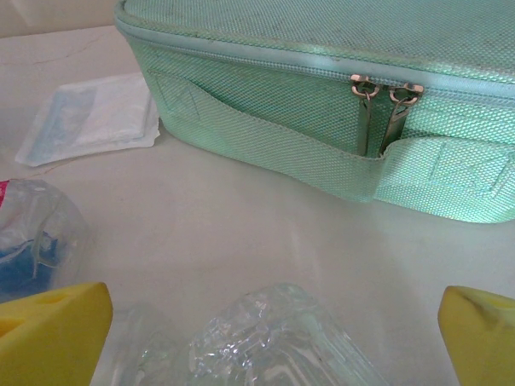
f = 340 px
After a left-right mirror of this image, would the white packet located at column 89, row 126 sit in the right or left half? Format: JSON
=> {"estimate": "right"}
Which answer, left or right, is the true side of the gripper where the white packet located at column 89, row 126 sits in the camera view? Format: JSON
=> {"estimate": "left"}
